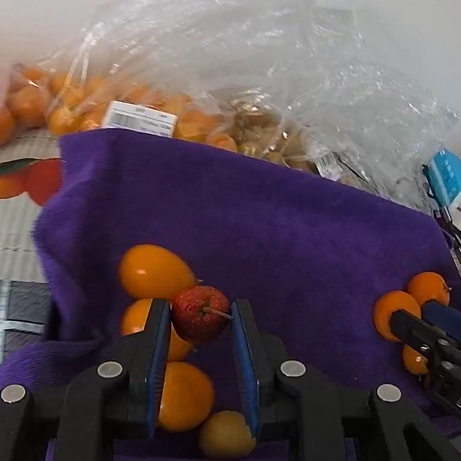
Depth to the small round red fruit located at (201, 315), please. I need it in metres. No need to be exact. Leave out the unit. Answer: 0.12
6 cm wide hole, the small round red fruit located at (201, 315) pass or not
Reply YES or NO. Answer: YES
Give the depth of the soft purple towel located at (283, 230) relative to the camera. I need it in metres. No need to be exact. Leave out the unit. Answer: 0.24
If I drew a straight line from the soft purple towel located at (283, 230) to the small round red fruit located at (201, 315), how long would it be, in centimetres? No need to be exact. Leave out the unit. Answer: 14
